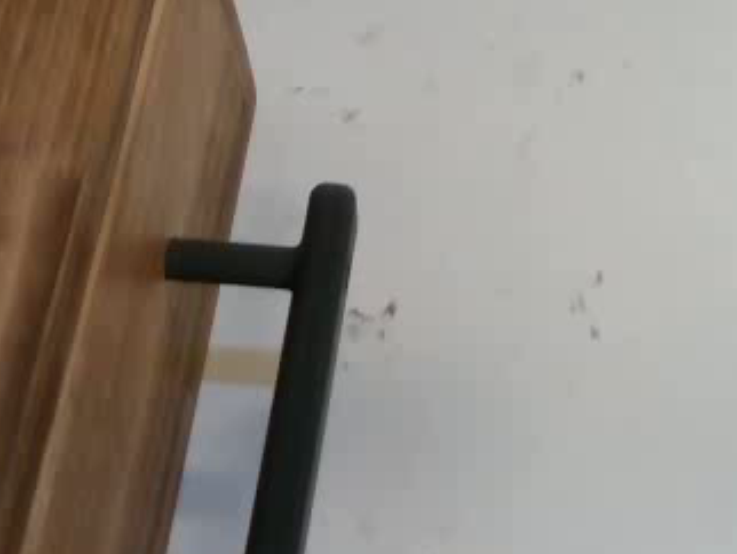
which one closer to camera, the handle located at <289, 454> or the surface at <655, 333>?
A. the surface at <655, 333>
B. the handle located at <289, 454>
B.
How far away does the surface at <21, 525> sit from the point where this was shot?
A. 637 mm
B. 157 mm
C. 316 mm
C.
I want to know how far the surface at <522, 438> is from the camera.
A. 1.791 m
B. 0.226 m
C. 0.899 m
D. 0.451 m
D.
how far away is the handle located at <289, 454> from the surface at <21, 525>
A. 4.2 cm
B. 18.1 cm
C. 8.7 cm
C.
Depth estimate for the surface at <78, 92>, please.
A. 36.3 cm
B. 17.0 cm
A.
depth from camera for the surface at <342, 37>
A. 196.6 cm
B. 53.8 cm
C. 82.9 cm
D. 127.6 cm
B.
